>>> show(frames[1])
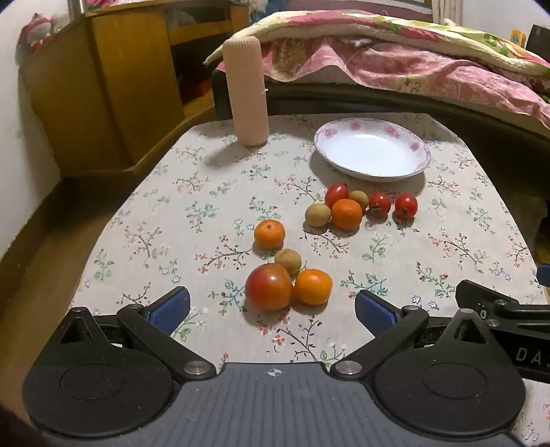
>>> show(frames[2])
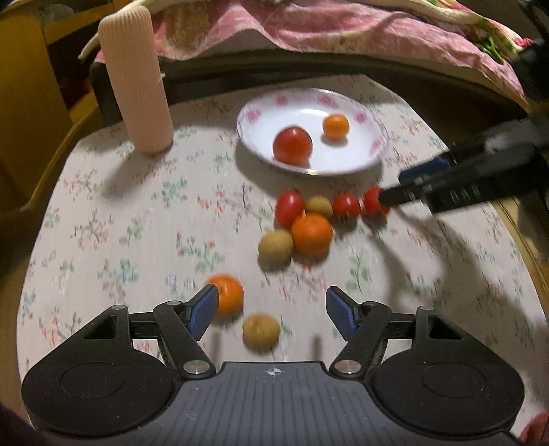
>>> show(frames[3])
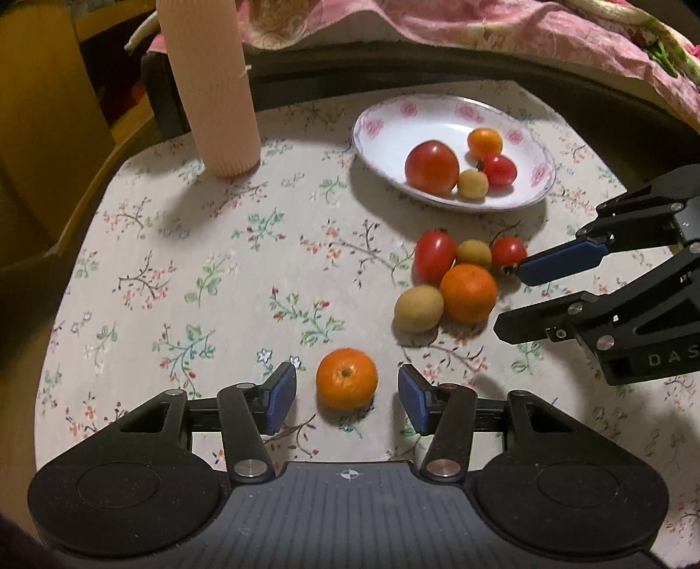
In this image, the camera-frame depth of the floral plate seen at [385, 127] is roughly 284 mm.
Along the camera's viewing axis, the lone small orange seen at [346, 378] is 155 mm out.
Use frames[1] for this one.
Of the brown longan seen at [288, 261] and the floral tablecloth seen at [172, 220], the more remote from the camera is the floral tablecloth.
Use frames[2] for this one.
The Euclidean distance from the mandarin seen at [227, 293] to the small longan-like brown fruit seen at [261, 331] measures 37 mm.
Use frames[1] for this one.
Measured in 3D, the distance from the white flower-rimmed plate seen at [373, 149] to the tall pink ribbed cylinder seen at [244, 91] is 223 mm.
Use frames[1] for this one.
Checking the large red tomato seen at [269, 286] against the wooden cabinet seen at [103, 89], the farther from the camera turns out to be the wooden cabinet.
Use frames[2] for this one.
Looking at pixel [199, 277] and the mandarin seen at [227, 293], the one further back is pixel [199, 277].
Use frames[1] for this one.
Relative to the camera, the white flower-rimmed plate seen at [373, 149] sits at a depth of 381 mm.
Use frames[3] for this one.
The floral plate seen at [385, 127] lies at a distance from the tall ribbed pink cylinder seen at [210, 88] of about 167 mm.
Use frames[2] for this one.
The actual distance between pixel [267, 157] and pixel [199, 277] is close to 130 mm.
